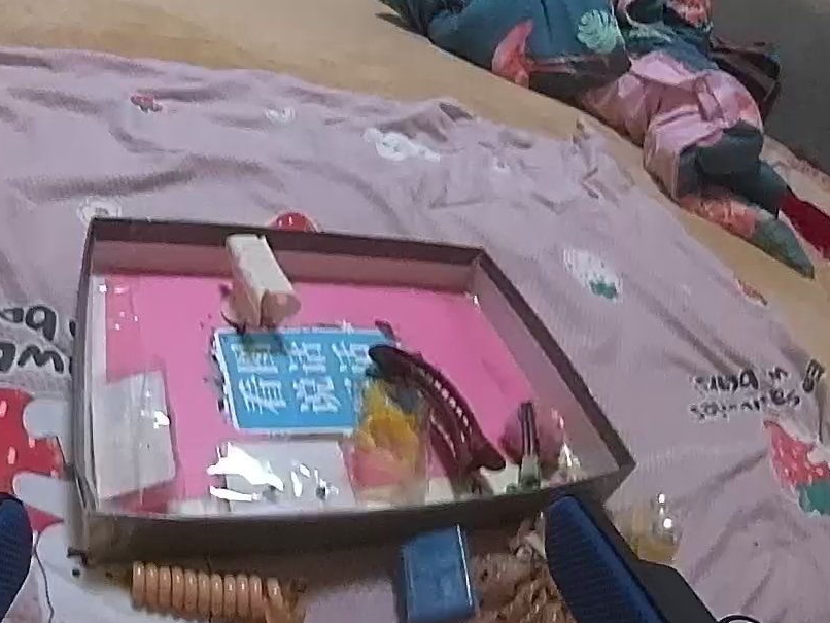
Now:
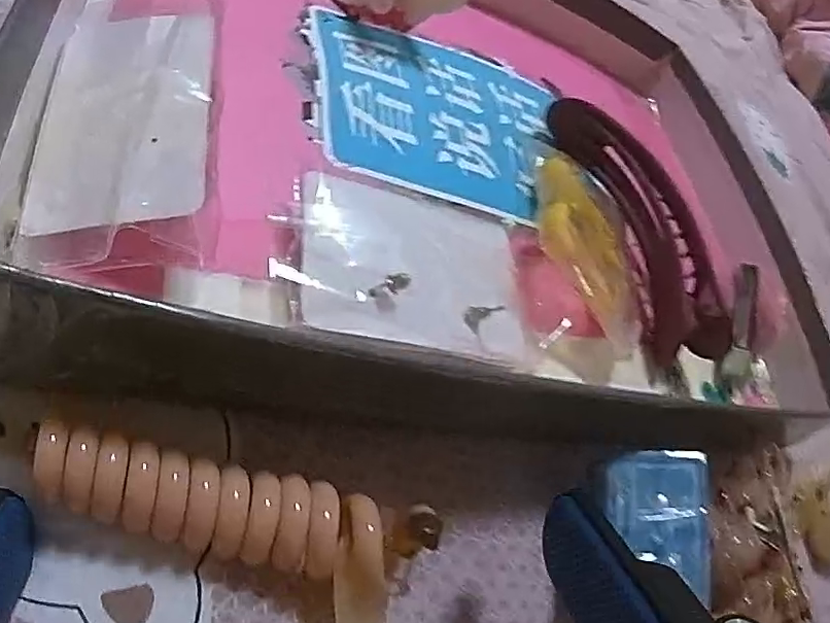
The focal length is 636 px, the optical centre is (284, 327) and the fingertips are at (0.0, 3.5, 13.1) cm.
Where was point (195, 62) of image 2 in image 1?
[157, 403]
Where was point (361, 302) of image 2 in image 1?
[259, 499]
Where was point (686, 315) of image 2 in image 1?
[465, 453]
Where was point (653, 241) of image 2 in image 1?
[444, 413]
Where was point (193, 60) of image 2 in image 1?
[156, 402]
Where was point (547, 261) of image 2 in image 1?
[366, 450]
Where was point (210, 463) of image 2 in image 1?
[204, 574]
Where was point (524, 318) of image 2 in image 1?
[353, 484]
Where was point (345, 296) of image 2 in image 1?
[250, 498]
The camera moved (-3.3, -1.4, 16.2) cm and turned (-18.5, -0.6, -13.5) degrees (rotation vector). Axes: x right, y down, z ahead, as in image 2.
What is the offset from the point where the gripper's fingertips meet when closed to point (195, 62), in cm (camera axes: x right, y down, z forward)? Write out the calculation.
Match in image 1: (157, 403)
Lens distortion: too large to triangulate
Depth by eye ~ 14.0 cm
Right of the camera ~ -2.1 cm
Down from the camera ~ -6.2 cm
Offset = (right, down, depth) - fingertips = (-2.1, -6.2, 14.0) - (0.0, 3.5, 13.1) = (-2.1, -9.7, 0.9) cm
Between the fingers? no
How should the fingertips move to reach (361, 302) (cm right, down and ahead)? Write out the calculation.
Match in image 1: (259, 499)
Lens distortion: small
With the camera's turn undone = (259, 499) rotated by (18.5, 0.6, 13.5) degrees = (252, 282)
Shift in x = 252 - 361 = -109 px
Pixels from centre = 252 - 284 = -32 px
Depth = (focal length * move right - pixels from centre * move ahead) / shift = (636 * (-3.3) - (-32) * 16.2) / (-109) = (-2098.8 - (-518.4)) / (-109) = -1580.4 / (-109) = 14.5 cm
Right of the camera = (x - centre x) * depth / focal length = (361 - 284) * 14.5 / 636 = 1.8 cm
Down from the camera = (y - centre y) * depth / focal length = (302 - 327) * 14.5 / 636 = -0.6 cm
Offset = (right, down, depth) - fingertips = (1.8, -0.6, 14.5) - (0.0, 3.5, 13.1) = (1.8, -4.1, 1.4) cm
Between the fingers? no
